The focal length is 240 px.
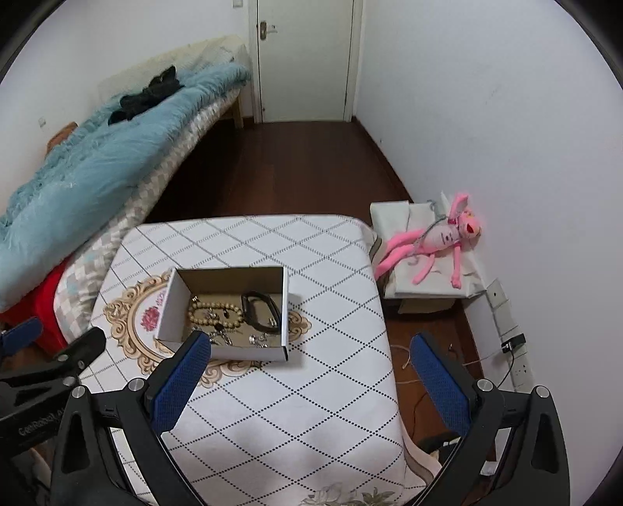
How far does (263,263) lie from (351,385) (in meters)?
0.254

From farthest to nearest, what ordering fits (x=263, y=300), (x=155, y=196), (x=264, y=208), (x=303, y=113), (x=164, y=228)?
(x=303, y=113)
(x=264, y=208)
(x=155, y=196)
(x=164, y=228)
(x=263, y=300)

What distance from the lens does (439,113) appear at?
2.453 ft

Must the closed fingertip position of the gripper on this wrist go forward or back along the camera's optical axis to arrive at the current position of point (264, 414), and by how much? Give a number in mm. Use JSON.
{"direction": "forward", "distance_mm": 143}

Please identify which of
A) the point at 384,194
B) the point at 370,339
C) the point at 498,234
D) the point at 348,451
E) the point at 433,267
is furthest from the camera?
the point at 384,194

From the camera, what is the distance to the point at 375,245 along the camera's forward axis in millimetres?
554

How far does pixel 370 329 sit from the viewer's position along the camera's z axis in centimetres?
35.3

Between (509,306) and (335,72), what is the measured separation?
2135mm

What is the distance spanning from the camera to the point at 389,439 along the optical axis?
24.9 cm

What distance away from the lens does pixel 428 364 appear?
0.279ft

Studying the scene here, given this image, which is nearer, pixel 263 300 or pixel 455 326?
pixel 263 300

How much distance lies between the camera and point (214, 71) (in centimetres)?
110.0

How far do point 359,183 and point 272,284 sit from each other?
1.178 meters

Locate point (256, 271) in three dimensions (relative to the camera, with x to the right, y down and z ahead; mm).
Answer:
(-78, 10, 341)

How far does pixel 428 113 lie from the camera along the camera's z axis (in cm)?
82.6

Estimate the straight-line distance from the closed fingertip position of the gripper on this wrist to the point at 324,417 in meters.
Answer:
0.222

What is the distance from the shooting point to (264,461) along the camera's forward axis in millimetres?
231

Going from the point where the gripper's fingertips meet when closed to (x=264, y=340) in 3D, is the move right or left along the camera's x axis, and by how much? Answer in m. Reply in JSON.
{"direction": "left", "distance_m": 0.068}

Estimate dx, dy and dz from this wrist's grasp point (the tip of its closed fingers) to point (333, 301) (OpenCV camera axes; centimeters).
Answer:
(3.7, 2.3, 25.4)

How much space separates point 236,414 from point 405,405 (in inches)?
24.05

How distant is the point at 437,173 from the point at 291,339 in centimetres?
92.1

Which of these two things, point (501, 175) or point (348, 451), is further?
point (501, 175)

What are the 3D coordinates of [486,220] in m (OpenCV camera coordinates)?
(0.570, -0.141, 0.613)

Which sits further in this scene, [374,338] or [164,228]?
[164,228]

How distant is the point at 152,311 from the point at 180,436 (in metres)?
0.221

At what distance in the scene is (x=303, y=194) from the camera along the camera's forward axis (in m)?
1.272

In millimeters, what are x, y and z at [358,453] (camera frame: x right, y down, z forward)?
(64, 250, 239)
